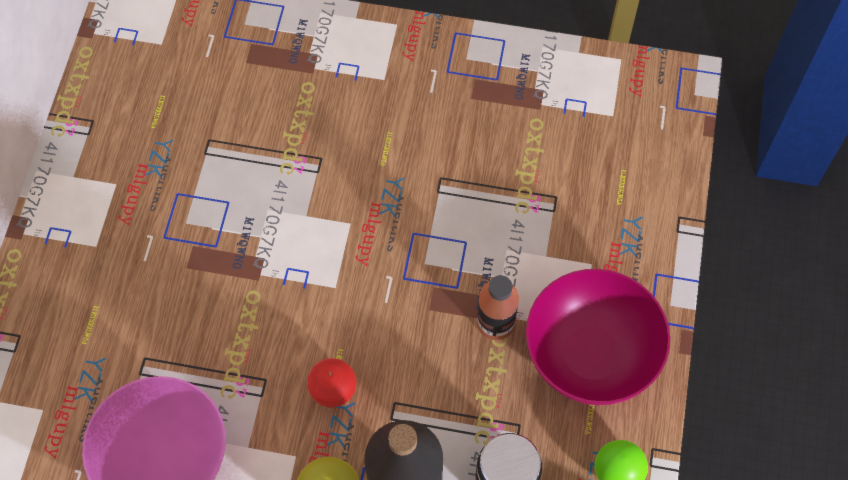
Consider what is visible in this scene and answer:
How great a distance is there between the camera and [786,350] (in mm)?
2723

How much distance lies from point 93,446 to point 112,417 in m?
0.046

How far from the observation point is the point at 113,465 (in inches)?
65.83

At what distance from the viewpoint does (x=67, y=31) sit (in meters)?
1.936

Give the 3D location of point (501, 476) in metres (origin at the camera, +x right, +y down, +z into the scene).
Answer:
(0.094, 0.287, 1.587)

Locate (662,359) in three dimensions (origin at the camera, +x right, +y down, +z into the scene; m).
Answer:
(0.308, 0.154, 1.688)

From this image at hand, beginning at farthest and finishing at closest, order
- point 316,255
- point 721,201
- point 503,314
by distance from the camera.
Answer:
point 721,201 → point 316,255 → point 503,314

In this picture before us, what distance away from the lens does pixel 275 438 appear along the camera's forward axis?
1706 mm

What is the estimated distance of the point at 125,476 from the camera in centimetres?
167.5

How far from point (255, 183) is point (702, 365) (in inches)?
48.12

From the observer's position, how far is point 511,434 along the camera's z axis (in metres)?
1.609

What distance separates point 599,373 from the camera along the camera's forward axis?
5.708ft

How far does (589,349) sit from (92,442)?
658 millimetres

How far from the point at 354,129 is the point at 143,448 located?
54.7cm

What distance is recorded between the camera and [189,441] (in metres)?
1.700

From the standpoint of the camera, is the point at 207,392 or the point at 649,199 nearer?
the point at 207,392

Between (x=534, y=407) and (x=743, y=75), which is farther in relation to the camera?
(x=743, y=75)
